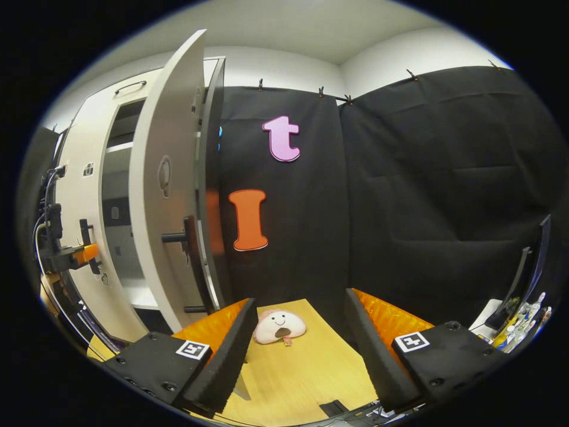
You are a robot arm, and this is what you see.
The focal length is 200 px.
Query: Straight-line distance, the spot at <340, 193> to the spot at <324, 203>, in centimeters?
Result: 12.2 centimeters
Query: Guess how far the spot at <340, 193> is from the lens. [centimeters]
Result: 102.3 centimeters
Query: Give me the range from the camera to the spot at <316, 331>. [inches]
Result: 25.0 inches
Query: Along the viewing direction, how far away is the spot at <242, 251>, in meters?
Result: 0.902 meters
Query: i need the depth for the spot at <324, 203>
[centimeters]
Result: 100.0 centimeters
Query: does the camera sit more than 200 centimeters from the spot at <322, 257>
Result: no
